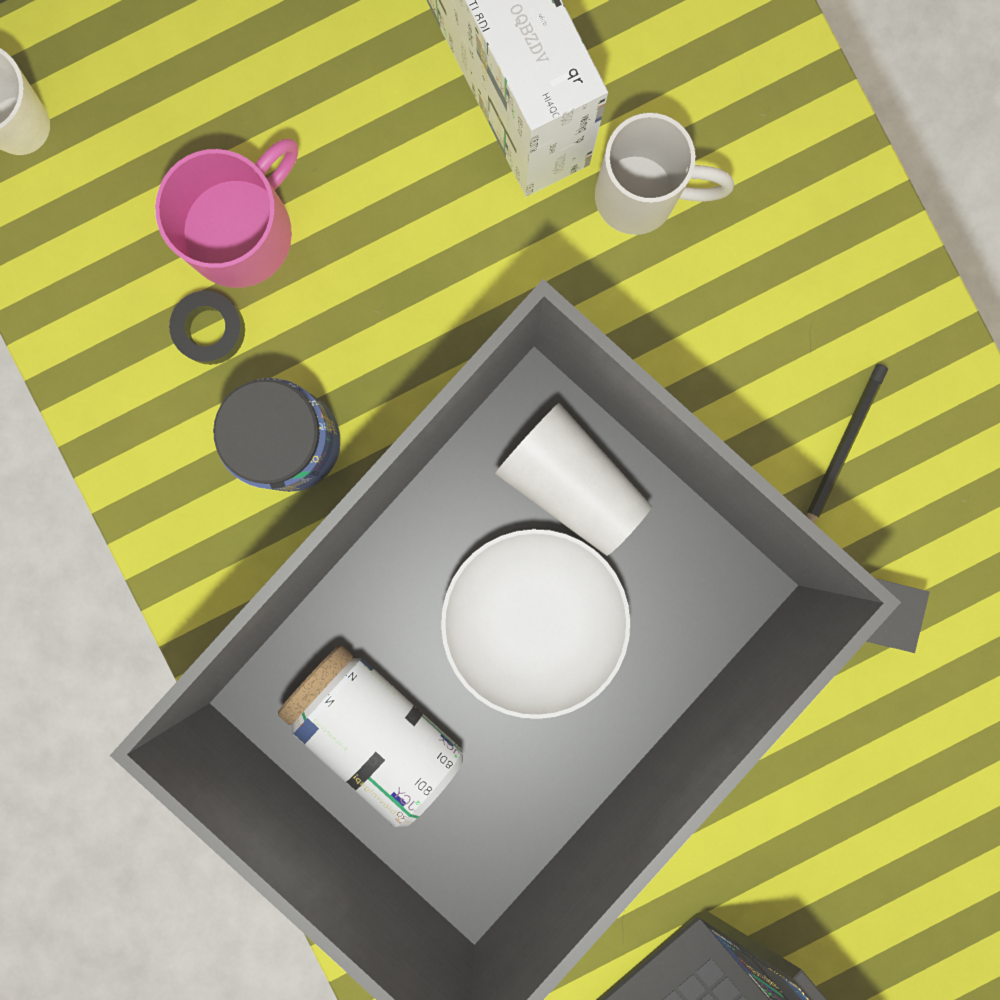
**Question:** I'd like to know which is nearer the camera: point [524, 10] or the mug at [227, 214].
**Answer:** point [524, 10]

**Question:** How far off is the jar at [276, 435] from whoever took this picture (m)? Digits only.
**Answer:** 0.869

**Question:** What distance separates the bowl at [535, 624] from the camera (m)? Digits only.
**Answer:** 0.970

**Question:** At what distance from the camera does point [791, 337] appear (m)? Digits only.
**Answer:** 0.982

